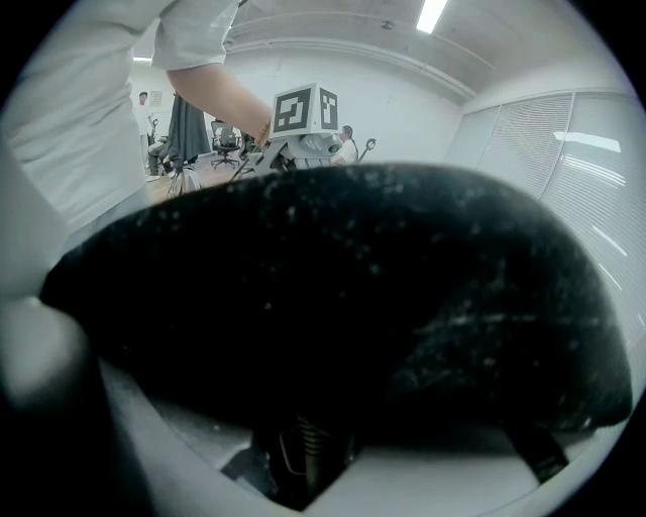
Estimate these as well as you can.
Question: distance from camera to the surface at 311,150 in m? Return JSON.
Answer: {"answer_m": 0.18}

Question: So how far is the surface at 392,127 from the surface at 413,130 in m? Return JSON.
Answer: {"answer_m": 0.38}

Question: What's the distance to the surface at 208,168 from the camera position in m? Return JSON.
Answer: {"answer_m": 2.21}

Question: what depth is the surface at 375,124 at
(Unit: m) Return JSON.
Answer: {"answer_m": 2.22}

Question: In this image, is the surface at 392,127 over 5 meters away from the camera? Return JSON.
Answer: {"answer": false}

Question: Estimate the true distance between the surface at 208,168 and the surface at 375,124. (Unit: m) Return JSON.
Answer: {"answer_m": 3.19}

